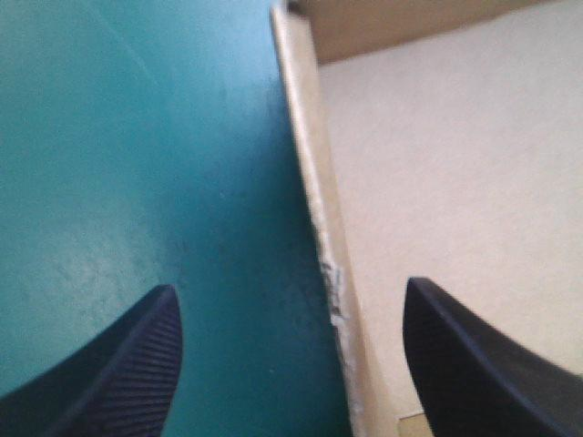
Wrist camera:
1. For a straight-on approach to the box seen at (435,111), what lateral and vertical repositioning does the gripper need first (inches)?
right 2.8, up 1.3
